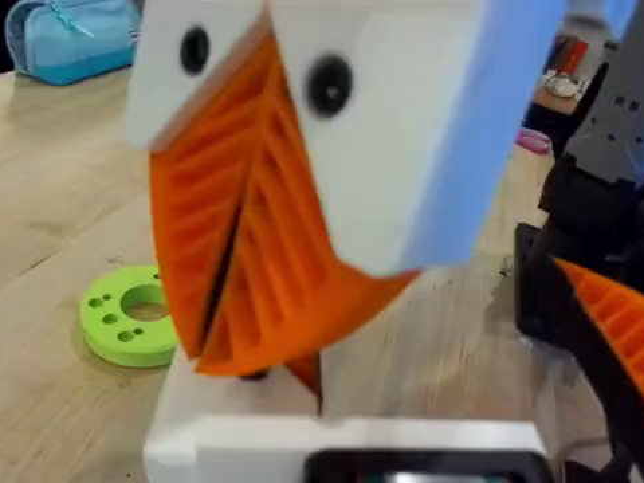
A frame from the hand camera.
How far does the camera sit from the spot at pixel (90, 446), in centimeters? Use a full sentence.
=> Relative to the camera, the spot at pixel (90, 446) sits at a depth of 27 centimeters.
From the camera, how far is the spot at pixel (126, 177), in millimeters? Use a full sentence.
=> The camera sees the spot at pixel (126, 177) at a depth of 508 millimeters.
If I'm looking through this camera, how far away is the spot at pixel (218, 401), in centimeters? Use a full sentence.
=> Relative to the camera, the spot at pixel (218, 401) sits at a depth of 12 centimeters.
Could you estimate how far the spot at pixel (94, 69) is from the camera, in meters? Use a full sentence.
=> The spot at pixel (94, 69) lies at roughly 0.72 meters from the camera.
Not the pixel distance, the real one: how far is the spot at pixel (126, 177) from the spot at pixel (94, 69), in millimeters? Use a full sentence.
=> The distance from the spot at pixel (126, 177) to the spot at pixel (94, 69) is 311 millimeters.
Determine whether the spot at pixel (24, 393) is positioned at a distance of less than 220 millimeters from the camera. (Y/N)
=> N
